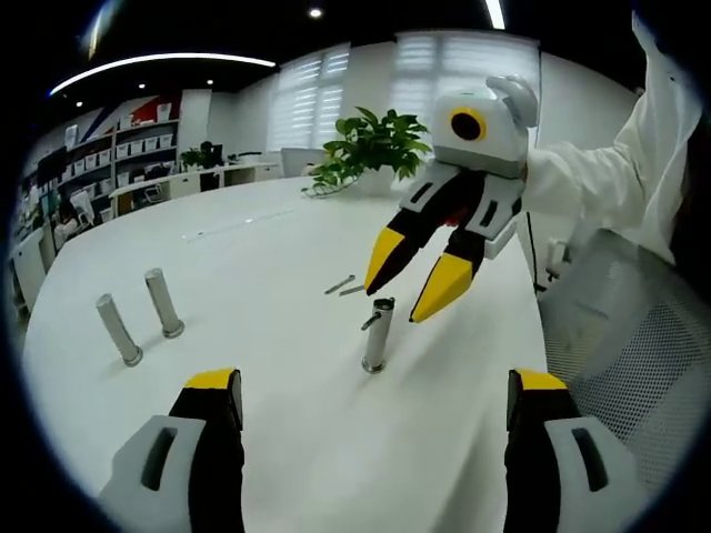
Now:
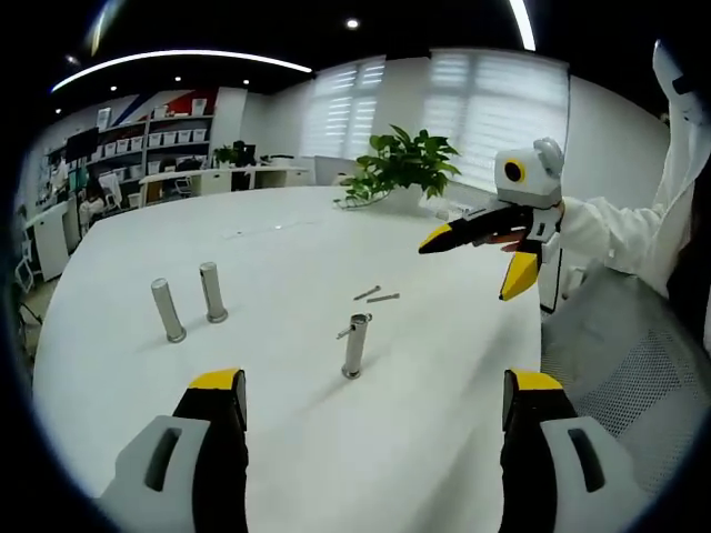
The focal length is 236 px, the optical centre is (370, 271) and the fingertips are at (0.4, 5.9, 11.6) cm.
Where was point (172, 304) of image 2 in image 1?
[121, 322]
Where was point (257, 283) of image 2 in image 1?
[217, 286]
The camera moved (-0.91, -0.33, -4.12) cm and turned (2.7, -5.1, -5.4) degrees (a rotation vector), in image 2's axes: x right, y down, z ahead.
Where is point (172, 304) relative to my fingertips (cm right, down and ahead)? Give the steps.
Same point in image 1: (121, 322)
Lens distortion: too large to triangulate
Estimated depth ~ 16.7 cm
Right of the camera ~ -19.2 cm
Down from the camera ~ 3.2 cm
Offset = (right, down, depth) - fingertips = (-19.2, 3.2, 16.7) - (0.4, 5.9, 11.6) = (-19.6, -2.7, 5.1) cm
Between the fingers? no
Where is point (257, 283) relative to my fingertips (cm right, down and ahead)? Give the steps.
Same point in image 1: (217, 286)
Lens distortion: too large to triangulate
Estimated depth ~ 30.0 cm
Right of the camera ~ -15.7 cm
Down from the camera ~ 1.7 cm
Offset = (right, down, depth) - fingertips = (-15.7, 1.7, 30.0) - (0.4, 5.9, 11.6) = (-16.1, -4.2, 18.4) cm
Between the fingers? no
